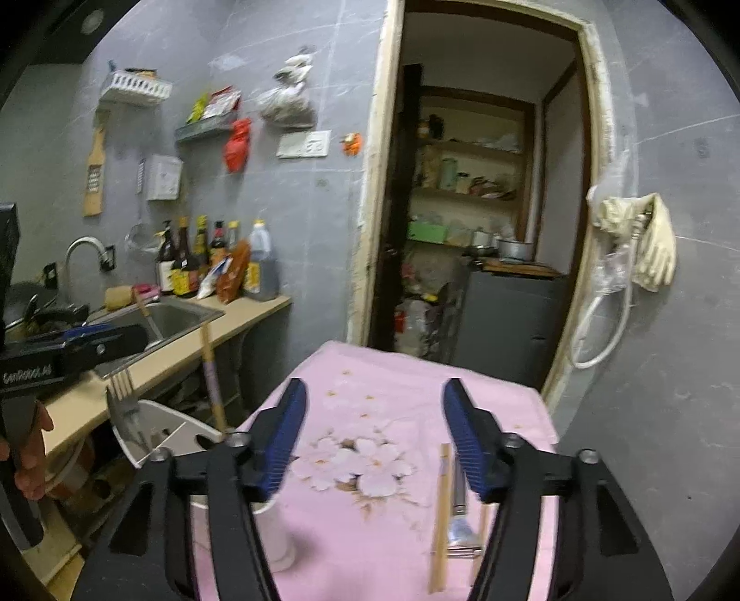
1. What is the distance between the camera and the surface at [586, 169] (mm)? Leave out the unit.
637
2. Which is farther out, the surface at [455, 88] or the surface at [343, 496]?
surface at [455, 88]
3. which is deeper the surface at [239, 342] or the surface at [492, 261]
surface at [492, 261]
4. What distance separates the surface at [489, 314] from the camera (mm)? Leave out the unit.
1127
5. What's the as-the-crow-flies distance from the surface at [586, 169] to the surface at [343, 496] (mm)? Leave out the unit.
1057
6. Quick check: how far is the surface at [379, 238] from the surface at [455, 88] (mm)? Leave out the unit.
1633
